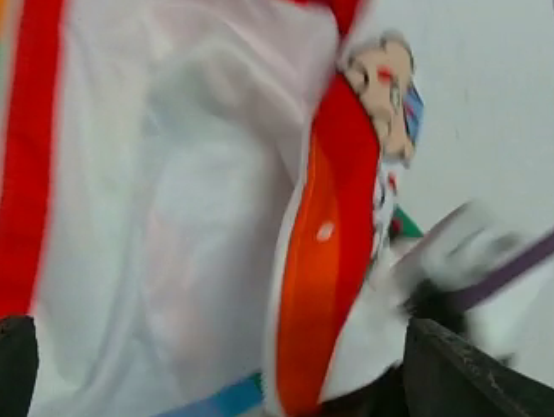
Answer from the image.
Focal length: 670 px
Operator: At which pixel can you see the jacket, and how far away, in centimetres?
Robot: column 171, row 183, 46.0 cm
